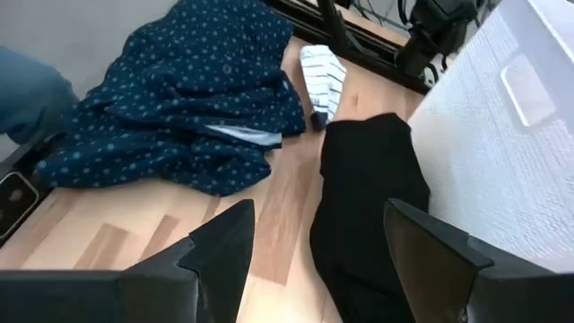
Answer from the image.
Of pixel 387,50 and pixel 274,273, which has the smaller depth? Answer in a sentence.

Pixel 274,273 is closer.

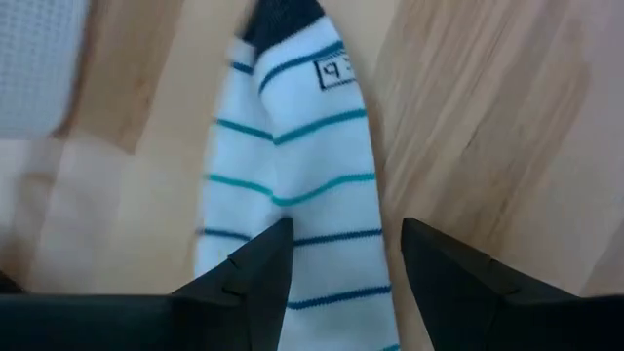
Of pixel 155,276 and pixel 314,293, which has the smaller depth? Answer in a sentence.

Pixel 314,293 is closer.

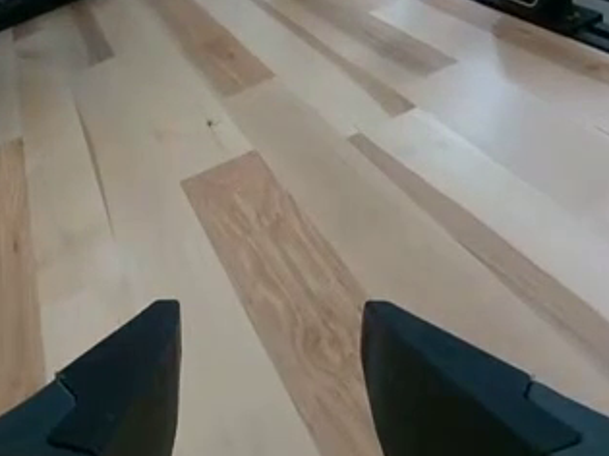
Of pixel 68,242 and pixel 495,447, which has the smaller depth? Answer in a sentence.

Pixel 495,447 is closer.

